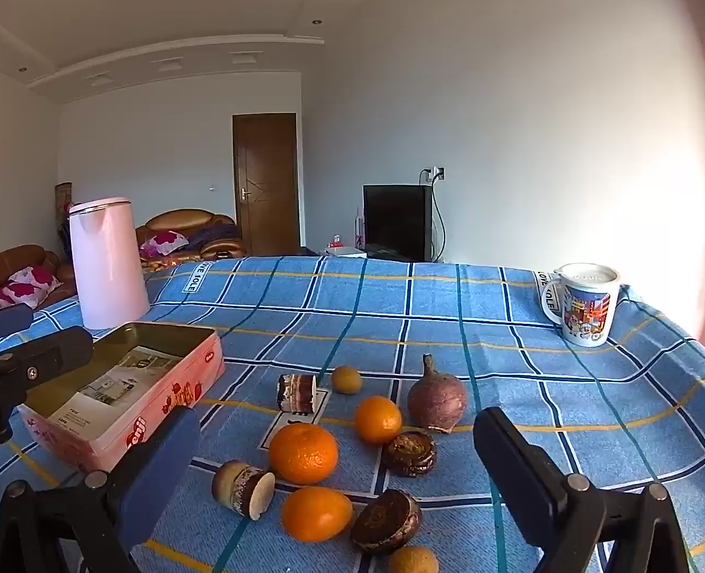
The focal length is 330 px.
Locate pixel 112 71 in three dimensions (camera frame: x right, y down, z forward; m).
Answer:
(-2.797, -2.696, 2.578)

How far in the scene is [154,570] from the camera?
10.8cm

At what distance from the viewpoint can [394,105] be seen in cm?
208.5

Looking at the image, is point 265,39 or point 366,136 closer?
point 366,136

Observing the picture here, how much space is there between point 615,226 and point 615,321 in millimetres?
772

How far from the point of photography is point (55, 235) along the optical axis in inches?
112.58

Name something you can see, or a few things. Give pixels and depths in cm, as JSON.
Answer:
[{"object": "pink kettle", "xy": [108, 265], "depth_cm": 43.7}, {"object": "printed mug", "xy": [586, 303], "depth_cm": 35.5}, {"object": "blue checked tablecloth", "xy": [575, 428], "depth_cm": 22.6}, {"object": "largest", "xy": [303, 452], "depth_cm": 18.8}]

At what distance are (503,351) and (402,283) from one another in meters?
0.203

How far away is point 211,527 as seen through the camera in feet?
0.492

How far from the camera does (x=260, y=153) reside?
4170mm

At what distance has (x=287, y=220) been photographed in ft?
15.005

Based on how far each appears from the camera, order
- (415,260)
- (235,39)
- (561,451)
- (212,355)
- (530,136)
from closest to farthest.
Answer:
(561,451)
(212,355)
(530,136)
(415,260)
(235,39)

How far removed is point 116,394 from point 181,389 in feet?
0.335

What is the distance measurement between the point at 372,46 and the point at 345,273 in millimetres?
2515

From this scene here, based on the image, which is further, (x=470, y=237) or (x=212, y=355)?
(x=470, y=237)

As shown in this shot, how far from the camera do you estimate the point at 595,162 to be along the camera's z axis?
89.5 cm

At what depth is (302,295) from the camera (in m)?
0.524

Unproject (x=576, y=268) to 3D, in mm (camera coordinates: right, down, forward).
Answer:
(328, -33, 406)
